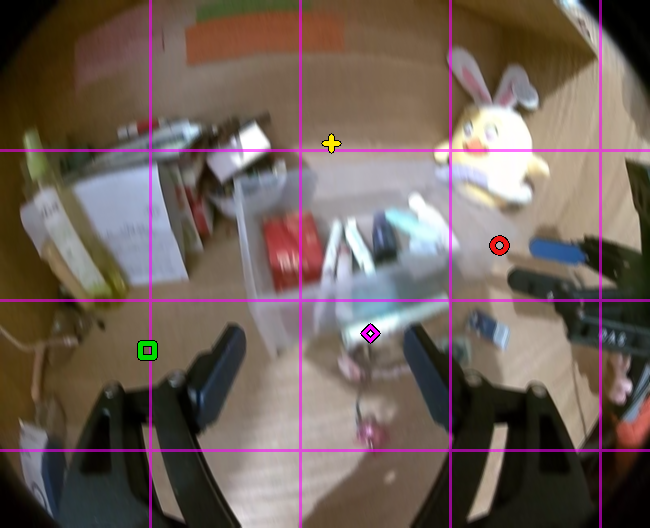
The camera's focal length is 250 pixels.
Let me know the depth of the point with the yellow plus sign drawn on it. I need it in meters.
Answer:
0.35 m
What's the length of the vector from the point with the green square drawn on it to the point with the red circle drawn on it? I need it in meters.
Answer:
0.36 m
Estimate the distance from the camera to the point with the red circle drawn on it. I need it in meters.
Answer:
0.21 m
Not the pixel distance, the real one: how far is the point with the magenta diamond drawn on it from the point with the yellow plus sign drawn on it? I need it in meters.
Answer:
0.29 m
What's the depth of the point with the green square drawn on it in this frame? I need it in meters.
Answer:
0.18 m
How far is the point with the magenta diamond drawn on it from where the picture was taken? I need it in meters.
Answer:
0.19 m
